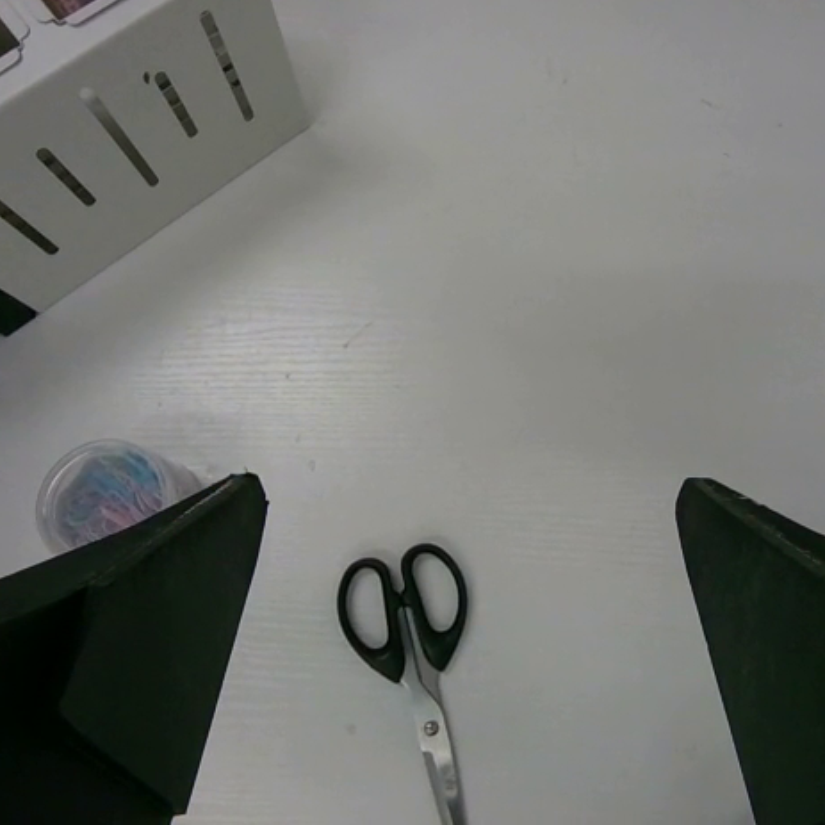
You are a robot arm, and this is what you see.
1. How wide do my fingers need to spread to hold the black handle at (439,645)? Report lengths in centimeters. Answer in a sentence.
The real-world width of the black handle at (439,645) is close to 2.8 cm.
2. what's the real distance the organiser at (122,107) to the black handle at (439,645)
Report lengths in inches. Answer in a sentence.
The straight-line distance between the organiser at (122,107) and the black handle at (439,645) is 11.5 in.
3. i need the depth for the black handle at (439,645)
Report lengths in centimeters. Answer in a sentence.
The camera is separated from the black handle at (439,645) by 34.2 cm.
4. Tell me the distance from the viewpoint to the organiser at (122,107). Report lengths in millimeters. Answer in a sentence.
Along the camera's viewing axis, the organiser at (122,107) is 314 mm out.
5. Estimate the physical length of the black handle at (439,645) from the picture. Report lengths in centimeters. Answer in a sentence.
Along its longest axis, the black handle at (439,645) measures 5.3 cm.
